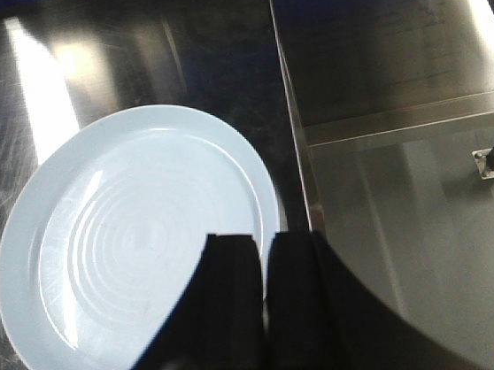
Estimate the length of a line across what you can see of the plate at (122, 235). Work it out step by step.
True span ≈ 18.1 cm
Edge pixels: (3, 324), (248, 143)
Span in the image = √((248 - 3)² + (324 - 143)²) = 305 px
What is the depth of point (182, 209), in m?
0.296
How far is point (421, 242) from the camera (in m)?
1.037
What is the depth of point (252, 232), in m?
0.275
